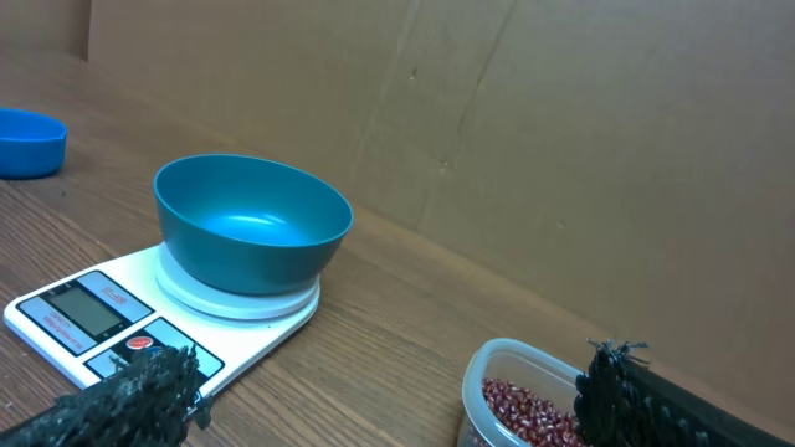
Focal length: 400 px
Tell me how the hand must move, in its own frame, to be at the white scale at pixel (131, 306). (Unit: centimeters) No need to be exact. left: 20 centimeters, down: 11 centimeters and forward: 17 centimeters
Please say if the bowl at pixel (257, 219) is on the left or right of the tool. left
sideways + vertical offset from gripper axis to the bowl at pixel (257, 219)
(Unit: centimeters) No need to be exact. left: 14 centimeters and down: 10 centimeters
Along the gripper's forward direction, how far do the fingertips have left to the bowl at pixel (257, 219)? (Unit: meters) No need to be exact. approximately 0.31 meters
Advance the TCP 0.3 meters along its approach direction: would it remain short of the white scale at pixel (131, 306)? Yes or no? no
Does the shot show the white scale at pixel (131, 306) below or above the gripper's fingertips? above
